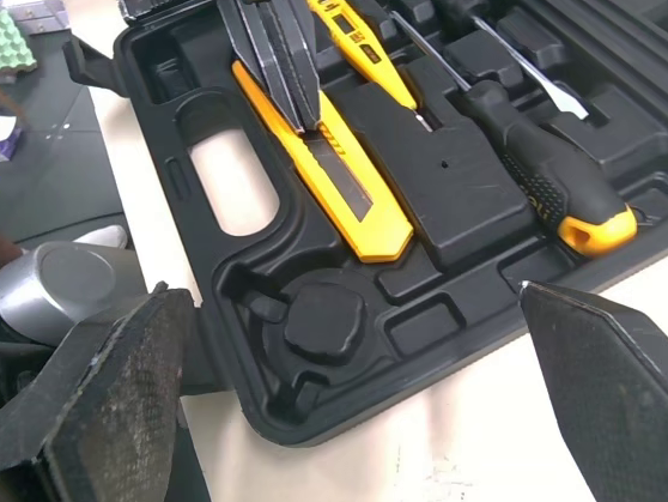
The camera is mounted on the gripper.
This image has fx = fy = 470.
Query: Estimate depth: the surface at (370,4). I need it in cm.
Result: 23.5cm
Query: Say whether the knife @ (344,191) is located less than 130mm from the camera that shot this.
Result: no
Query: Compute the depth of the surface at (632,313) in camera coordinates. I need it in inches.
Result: 2.9in
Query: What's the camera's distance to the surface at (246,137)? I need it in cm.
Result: 22.2cm
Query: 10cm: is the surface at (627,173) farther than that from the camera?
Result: yes
